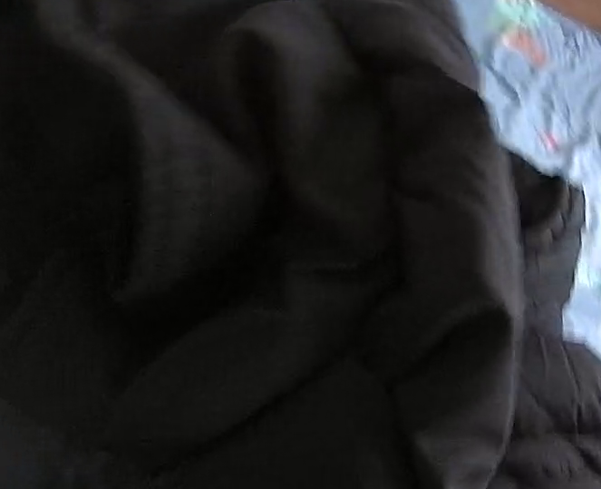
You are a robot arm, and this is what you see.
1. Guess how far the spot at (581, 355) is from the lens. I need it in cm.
43.5 cm
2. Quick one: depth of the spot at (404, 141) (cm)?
8.5 cm
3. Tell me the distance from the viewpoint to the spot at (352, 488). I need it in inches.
2.7 in
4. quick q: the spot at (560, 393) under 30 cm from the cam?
No
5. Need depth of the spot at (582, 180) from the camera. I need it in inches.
33.6 in
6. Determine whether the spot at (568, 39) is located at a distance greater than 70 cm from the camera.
Yes
